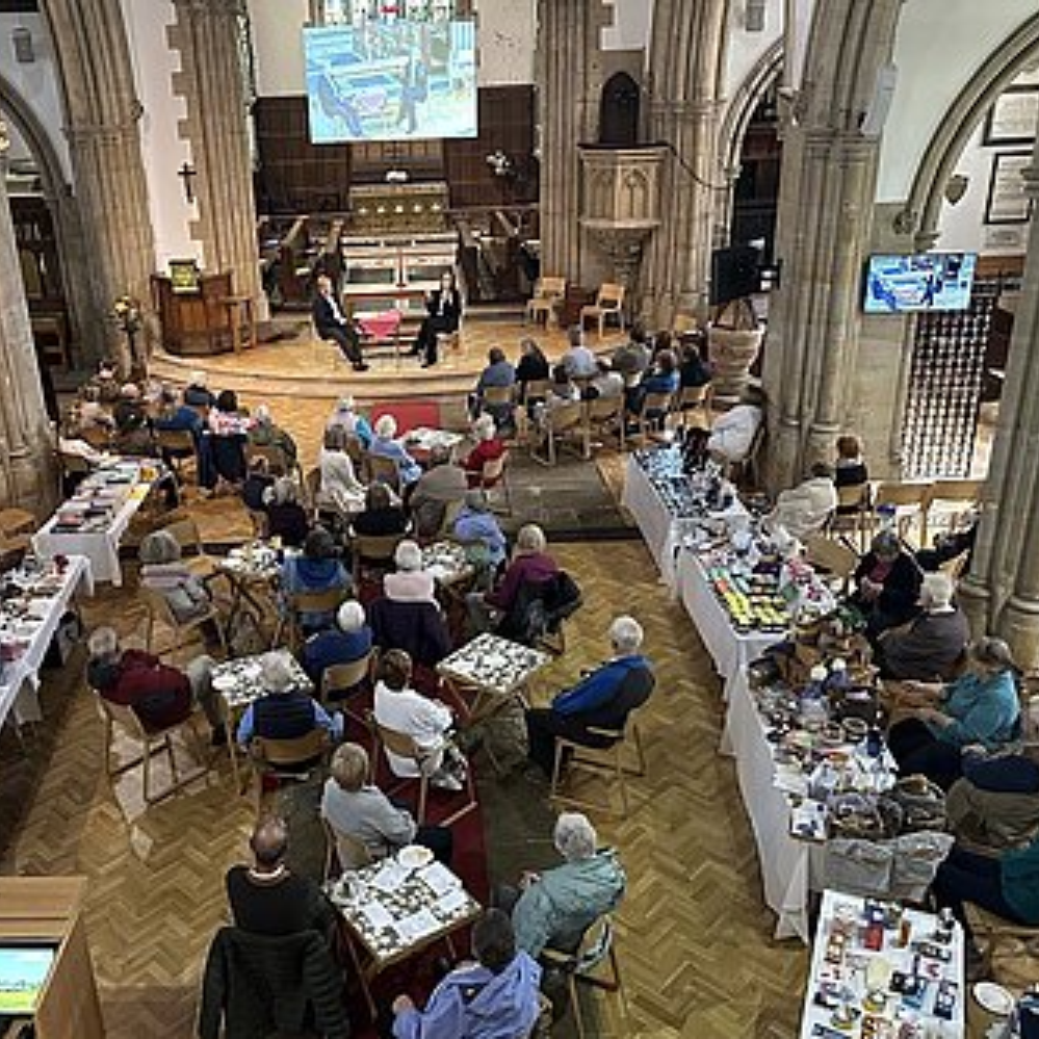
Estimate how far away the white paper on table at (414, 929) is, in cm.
525.4
